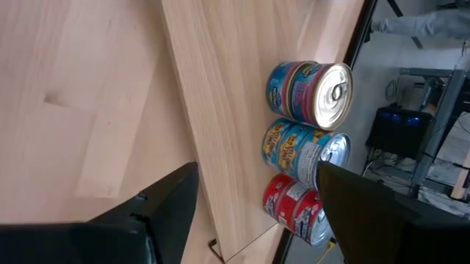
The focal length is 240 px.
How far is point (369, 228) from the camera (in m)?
0.072
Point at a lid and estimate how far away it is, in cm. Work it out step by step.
Location: (333, 96)
Edge pixels: (327, 129), (340, 64)
Apparent span = √((340 − 327)² + (129 − 64)²) = 66 px
Physical span ≈ 8.2 cm
Depth = focal length × physical span ÷ apparent span = 240 × 8.2 ÷ 66 = 29.8 cm
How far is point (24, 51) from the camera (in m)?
0.215
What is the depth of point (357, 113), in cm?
237.1
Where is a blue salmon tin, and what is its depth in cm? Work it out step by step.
Location: (280, 81)
Edge pixels: (277, 112), (286, 62)
Apparent span = √((286 − 277)² + (112 − 62)²) = 51 px
Physical span ≈ 7.2 cm
Depth = focal length × physical span ÷ apparent span = 240 × 7.2 ÷ 51 = 33.9 cm
